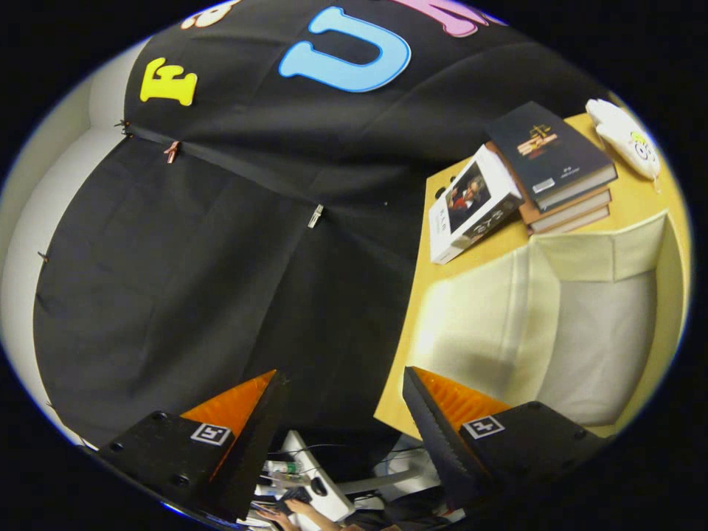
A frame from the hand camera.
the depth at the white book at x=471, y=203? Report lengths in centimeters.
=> 43.8cm
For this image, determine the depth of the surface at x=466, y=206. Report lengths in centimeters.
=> 45.8cm
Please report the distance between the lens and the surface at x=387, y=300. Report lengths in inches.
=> 41.3in
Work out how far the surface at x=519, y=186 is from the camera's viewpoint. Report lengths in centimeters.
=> 32.1cm
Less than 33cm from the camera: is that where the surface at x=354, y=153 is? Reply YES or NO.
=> NO
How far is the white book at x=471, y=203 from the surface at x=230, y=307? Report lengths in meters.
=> 0.789m
